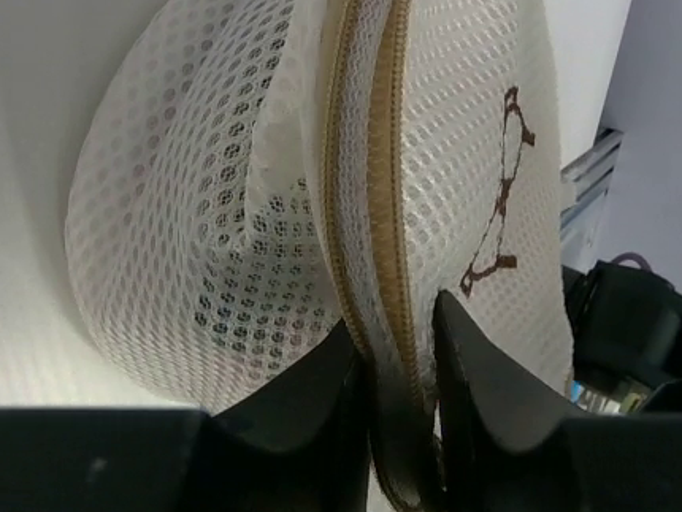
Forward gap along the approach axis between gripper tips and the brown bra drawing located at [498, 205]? The fingertips would draw even with the brown bra drawing located at [498, 205] after a forward move of 27 millimeters.
